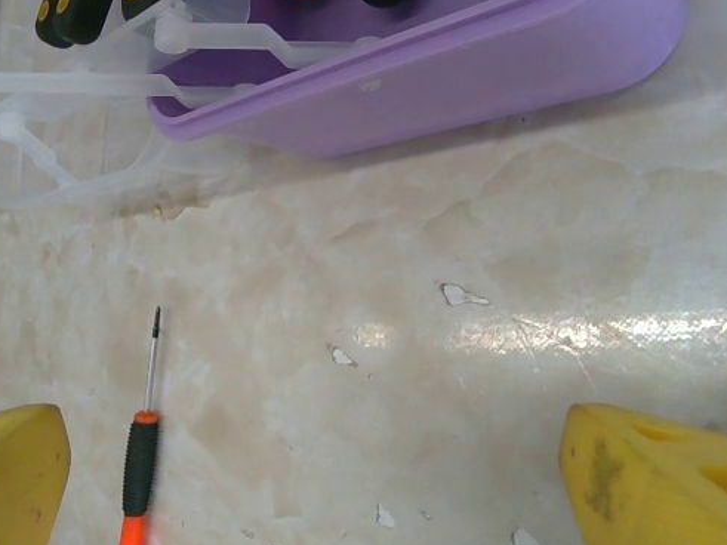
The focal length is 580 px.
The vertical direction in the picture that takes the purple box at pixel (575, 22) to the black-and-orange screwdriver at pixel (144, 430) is down.
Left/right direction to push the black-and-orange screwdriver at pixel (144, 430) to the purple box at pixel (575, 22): right.
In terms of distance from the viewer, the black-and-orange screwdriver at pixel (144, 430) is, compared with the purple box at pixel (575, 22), farther.
